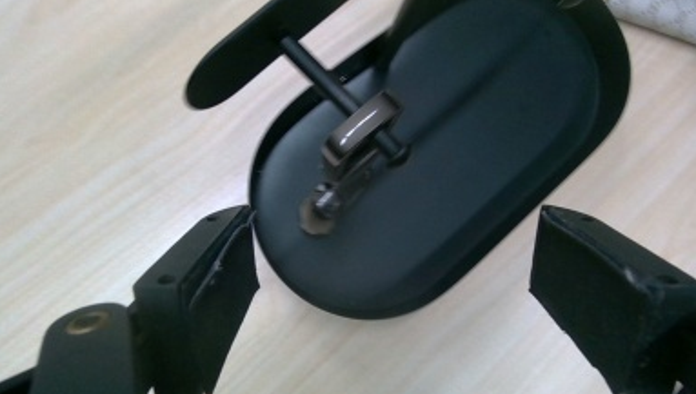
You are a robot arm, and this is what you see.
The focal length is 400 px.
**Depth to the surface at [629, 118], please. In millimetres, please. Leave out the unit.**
304

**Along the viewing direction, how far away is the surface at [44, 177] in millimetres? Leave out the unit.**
250

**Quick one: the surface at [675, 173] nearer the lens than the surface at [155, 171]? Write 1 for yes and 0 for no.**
0

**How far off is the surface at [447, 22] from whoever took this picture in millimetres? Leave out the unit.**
292

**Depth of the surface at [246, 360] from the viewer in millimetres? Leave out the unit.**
248

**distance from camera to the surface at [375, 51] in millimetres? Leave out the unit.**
272

